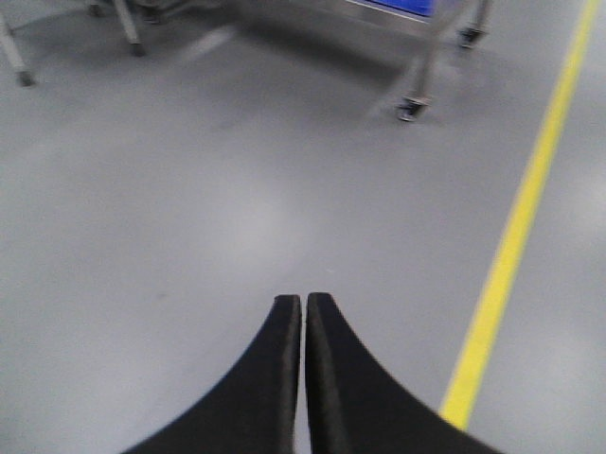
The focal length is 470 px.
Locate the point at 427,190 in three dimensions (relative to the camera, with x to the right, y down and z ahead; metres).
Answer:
(0.424, -0.074, 1.600)

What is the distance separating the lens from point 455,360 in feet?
3.850

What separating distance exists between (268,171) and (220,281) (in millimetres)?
480

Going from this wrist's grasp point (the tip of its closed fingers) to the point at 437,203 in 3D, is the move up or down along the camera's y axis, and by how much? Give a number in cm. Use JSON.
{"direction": "up", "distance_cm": 5.8}

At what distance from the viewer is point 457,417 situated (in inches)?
42.34

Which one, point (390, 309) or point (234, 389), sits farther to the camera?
point (390, 309)

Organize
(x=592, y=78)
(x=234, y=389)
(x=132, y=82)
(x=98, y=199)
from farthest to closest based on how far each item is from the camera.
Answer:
(x=592, y=78)
(x=132, y=82)
(x=98, y=199)
(x=234, y=389)

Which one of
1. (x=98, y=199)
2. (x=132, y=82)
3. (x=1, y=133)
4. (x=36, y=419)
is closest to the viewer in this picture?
(x=36, y=419)

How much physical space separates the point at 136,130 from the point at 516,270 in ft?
4.564

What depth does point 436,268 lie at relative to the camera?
4.491 feet

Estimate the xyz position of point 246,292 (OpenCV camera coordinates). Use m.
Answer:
(-0.155, 0.222, 1.287)

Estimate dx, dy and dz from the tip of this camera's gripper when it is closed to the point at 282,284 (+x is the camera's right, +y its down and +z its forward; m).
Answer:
(-0.058, 0.172, 1.190)

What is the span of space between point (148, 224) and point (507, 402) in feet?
3.583

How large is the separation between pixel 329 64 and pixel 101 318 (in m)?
1.489

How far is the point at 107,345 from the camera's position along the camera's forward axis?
1.168 m

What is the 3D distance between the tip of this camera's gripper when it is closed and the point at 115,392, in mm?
1128

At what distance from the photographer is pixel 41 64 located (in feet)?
6.776

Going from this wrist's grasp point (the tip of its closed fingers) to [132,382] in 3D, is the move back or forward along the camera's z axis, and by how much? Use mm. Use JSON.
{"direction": "forward", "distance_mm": 986}

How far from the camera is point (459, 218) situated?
151.4 cm

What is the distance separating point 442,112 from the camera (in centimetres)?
193.2

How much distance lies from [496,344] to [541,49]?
1.753m

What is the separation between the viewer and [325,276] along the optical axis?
1333 mm

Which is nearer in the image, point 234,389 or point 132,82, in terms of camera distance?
point 234,389

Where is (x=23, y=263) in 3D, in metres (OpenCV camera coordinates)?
(-0.789, 0.145, 1.332)

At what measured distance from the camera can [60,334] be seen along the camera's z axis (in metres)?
1.183

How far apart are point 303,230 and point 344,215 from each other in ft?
0.486
